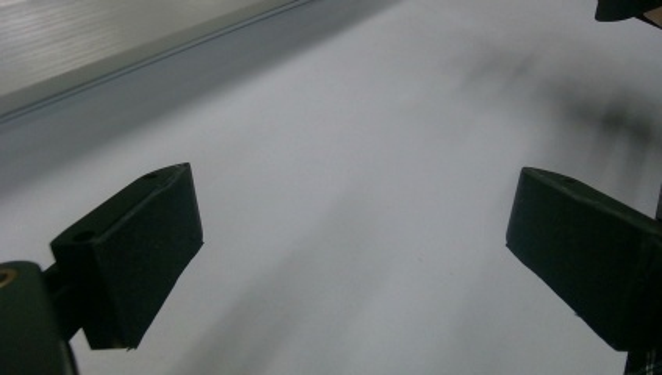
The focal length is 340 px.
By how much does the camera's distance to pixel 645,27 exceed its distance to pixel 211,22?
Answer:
0.186 m
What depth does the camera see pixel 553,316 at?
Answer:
0.168 m
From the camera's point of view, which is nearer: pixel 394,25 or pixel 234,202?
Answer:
Pixel 234,202
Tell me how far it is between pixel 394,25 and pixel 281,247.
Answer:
0.234 m
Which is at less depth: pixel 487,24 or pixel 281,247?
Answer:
Pixel 281,247
